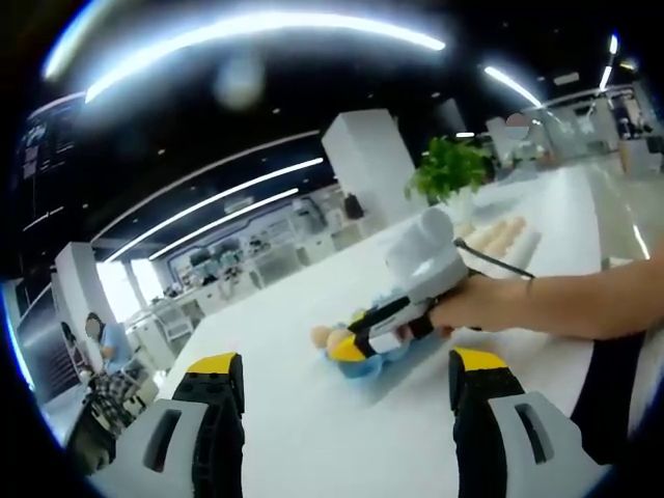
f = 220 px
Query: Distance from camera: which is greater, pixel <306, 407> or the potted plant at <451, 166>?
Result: the potted plant at <451, 166>
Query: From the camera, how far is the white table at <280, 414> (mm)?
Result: 230mm
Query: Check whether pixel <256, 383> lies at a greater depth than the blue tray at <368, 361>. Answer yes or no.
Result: yes
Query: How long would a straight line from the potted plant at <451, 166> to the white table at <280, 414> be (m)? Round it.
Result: 0.88m
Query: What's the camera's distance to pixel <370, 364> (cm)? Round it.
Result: 25cm
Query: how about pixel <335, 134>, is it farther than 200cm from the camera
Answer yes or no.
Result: yes
